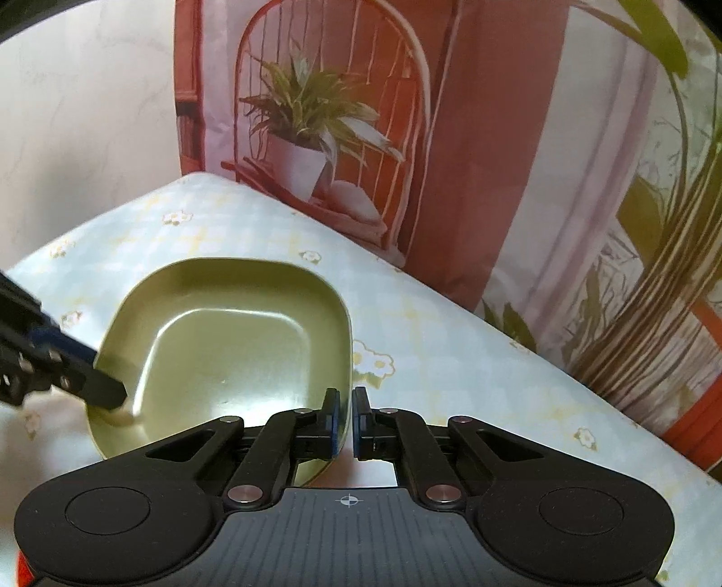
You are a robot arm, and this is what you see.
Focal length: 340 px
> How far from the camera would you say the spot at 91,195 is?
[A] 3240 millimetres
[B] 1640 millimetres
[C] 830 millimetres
C
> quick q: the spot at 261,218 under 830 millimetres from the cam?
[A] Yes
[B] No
A
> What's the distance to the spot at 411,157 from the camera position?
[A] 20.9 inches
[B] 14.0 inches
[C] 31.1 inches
B
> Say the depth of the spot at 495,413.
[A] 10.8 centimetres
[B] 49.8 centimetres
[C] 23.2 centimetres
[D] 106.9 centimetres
C
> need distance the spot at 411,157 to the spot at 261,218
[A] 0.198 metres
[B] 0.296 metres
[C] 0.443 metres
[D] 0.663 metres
A
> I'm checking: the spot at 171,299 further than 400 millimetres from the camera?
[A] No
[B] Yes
A
